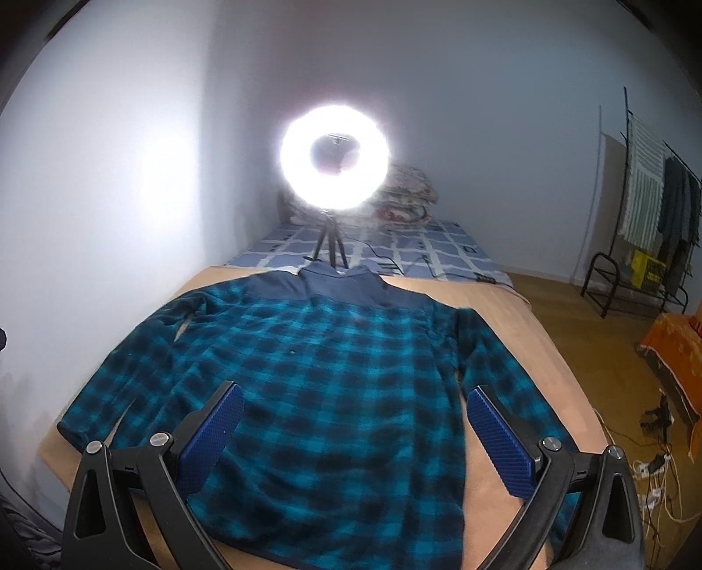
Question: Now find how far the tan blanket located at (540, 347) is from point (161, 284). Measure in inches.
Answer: 41.7 in.

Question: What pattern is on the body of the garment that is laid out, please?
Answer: It has a checked, plaid-like pattern.

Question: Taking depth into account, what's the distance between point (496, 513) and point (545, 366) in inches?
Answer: 14.6 in.

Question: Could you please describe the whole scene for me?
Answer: A teal and dark checked long-sleeved shirt is spread out on a tan-covered surface, with two blue-padded gripper fingers in front of it. Behind it, a lit ring light on a tripod stands near a blue patterned sheet and a pile of folded bedding. On the right, a dark metal rack holds hanging cloths, and some cables lie on the floor.

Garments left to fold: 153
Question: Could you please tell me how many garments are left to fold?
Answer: There are 153 garments left to fold.

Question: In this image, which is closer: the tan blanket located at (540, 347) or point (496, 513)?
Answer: Point (496, 513).

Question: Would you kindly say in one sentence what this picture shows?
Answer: It shows a long-sleeved shirt laid out flat in a room, with a bright ring light behind it and gripper fingers in the foreground.

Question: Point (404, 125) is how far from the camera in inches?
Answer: 59.8 in.

